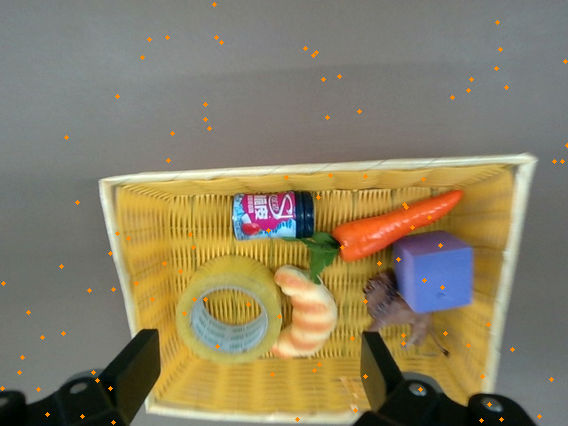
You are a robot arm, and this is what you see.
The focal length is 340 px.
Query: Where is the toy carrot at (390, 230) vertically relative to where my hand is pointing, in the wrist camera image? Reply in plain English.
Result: 0.8 in up.
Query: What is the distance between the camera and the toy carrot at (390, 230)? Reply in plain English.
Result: Depth: 13.8 in.
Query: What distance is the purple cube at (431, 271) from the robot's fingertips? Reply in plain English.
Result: 9.1 in away.
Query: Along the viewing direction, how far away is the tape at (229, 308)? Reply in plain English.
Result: Roughly 16.3 in from the viewpoint.
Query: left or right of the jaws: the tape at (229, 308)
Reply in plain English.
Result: Hmm, left.
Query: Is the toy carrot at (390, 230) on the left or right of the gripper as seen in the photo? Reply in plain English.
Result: The answer is right.
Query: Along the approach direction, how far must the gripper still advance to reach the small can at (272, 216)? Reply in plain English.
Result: Looks like 6.7 in.
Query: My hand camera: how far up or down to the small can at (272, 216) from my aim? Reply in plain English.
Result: You need 1.5 in up.
